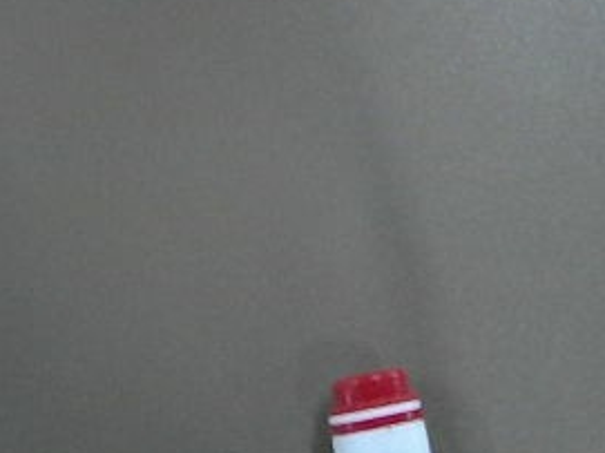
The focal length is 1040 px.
pixel (83, 112) depth value = 0.193m
camera-to-pixel (454, 27) distance = 0.197m
pixel (119, 362) to pixel (454, 27) dist = 0.088m
d(pixel (474, 239), pixel (425, 175)) = 0.015m
